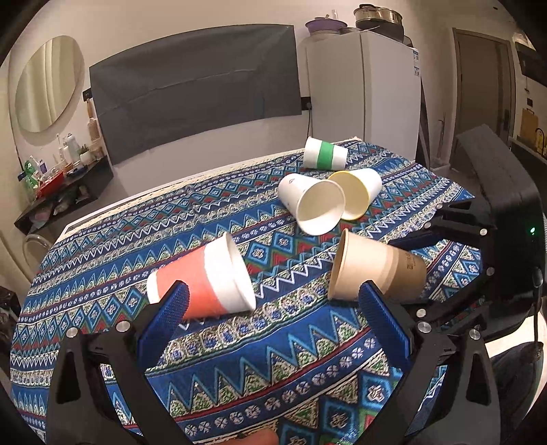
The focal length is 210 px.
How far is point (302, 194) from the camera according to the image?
24.9 cm

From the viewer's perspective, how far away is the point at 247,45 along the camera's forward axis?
0.835 metres

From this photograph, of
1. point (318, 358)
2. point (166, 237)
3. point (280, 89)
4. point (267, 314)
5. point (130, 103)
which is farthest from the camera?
point (280, 89)

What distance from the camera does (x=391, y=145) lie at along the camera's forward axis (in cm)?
92.0

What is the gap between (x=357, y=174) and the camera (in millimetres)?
269

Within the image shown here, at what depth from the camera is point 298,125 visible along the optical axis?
1216mm

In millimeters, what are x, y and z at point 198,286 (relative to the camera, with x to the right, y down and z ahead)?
(-61, 52, 160)

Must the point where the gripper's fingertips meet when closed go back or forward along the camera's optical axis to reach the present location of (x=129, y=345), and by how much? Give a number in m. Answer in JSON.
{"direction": "back", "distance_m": 0.076}

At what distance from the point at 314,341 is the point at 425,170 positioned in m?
0.520

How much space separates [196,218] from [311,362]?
0.275 meters

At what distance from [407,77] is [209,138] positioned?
1.136m

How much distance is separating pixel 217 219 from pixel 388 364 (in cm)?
30.9

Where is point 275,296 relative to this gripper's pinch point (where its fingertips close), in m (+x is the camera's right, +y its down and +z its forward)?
(0.002, 0.042, 0.079)

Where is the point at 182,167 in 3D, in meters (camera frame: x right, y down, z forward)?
(-0.509, -0.310, 1.077)

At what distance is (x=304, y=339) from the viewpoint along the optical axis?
0.553ft

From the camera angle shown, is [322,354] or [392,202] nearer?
[322,354]

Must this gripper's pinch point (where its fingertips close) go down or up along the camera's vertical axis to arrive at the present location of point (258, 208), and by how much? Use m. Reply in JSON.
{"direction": "up", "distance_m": 0.059}

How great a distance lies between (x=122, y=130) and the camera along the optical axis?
819 millimetres

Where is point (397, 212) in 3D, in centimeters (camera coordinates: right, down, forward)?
(20.5, -1.7, 30.5)

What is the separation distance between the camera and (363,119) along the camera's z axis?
0.841 m

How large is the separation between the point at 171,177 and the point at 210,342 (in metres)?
1.110

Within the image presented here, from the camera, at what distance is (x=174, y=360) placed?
15.2 cm

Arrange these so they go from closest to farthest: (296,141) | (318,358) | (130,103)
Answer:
(318,358) < (130,103) < (296,141)

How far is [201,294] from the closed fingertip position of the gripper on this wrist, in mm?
70

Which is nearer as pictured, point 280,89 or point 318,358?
point 318,358

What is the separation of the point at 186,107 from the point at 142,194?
2.263ft

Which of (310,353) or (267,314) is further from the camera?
(267,314)
